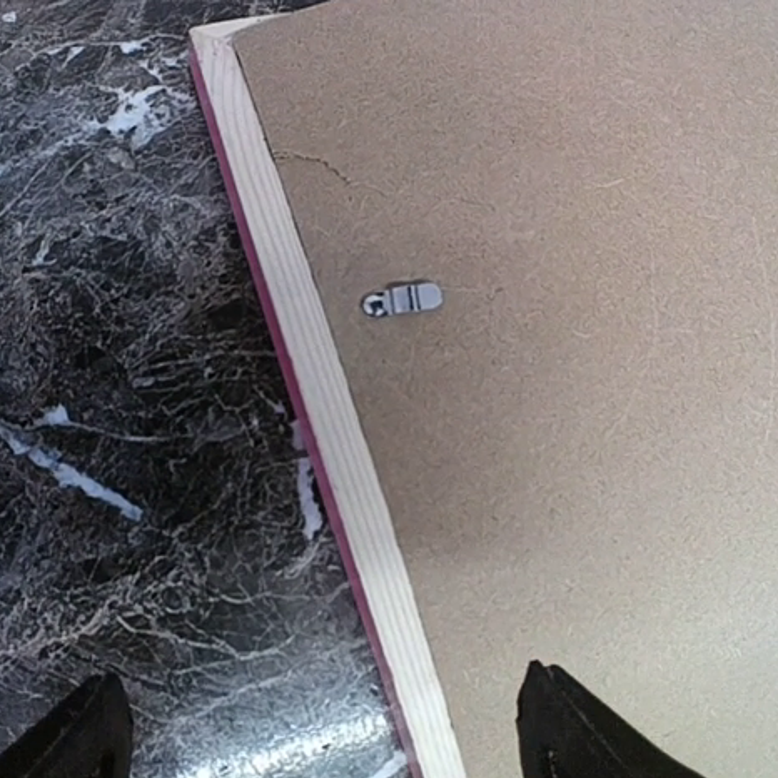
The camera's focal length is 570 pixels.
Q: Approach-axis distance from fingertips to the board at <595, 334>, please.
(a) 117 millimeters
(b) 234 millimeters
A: a
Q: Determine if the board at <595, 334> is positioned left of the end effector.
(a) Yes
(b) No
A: b
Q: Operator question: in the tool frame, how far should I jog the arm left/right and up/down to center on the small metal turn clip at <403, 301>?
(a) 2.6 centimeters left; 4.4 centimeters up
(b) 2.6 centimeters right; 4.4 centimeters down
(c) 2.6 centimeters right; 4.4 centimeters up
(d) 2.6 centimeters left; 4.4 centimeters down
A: c
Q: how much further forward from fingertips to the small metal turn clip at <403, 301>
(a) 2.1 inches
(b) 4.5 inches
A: b
